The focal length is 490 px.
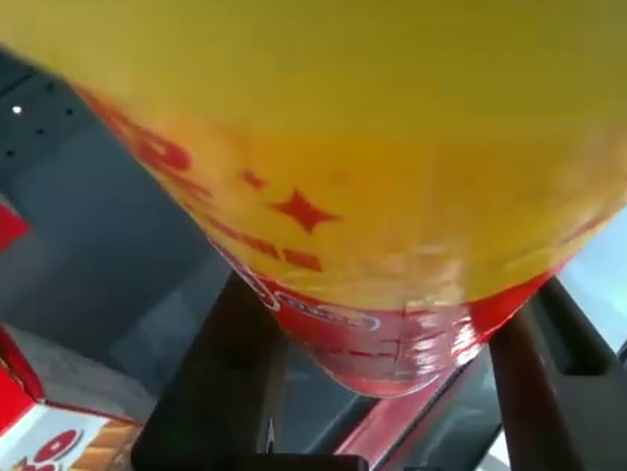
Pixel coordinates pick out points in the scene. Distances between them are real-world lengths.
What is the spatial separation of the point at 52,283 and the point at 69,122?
108 millimetres

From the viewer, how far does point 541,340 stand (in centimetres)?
7.9

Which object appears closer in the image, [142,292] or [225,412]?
[225,412]

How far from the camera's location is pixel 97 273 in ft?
1.013

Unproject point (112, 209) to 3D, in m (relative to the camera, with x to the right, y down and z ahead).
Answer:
(-0.130, -0.017, 0.328)

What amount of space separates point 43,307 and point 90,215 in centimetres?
6.4

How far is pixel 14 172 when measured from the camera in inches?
13.01

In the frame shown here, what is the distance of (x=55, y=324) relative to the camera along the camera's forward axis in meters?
0.298

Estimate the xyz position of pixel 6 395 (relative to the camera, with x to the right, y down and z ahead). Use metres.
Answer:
(-0.084, 0.044, 0.138)

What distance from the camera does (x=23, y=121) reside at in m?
0.315

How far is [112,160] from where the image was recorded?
1.140ft

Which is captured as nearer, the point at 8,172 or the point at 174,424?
the point at 174,424

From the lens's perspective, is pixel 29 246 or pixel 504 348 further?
pixel 29 246

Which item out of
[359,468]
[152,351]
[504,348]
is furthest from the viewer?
[152,351]

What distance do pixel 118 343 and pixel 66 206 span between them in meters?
0.104

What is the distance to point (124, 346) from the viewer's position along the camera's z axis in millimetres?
286

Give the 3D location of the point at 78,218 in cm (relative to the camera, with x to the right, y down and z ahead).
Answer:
(-15.1, -1.1, 32.6)

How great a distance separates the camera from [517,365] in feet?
0.273

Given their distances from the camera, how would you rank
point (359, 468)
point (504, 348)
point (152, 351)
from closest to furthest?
point (359, 468)
point (504, 348)
point (152, 351)

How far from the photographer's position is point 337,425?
0.257 metres

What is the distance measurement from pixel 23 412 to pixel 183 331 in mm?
151

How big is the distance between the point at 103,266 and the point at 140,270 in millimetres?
24
